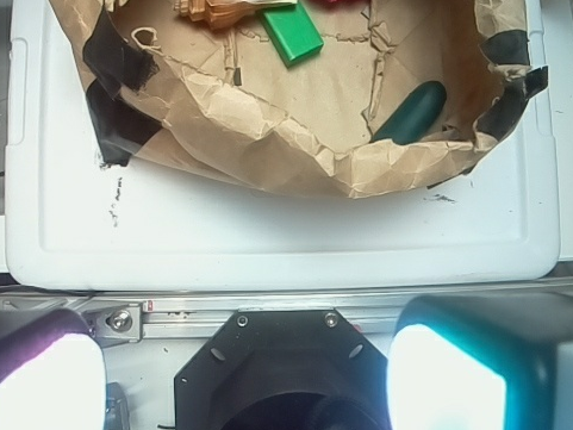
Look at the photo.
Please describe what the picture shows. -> The picture shows an open, crumpled brown paper bag holding several objects, including a bright green block and a dark green rounded item, resting on a white plastic surface in front of a gripper.
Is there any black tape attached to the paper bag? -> Yes, there is.
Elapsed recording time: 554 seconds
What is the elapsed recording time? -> 554 seconds.
Looking at this photo, is the spot at (533,176) or the shell at (219,6) farther from where the picture was taken? -> The spot at (533,176).
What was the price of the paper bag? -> The photo does not indicate its price.
For this image, determine the depth of the green block at (287,19). -> Around 28.5 cm.
Can you tell how far the point at (266,224) is from the camera? -> Around 29.6 cm.
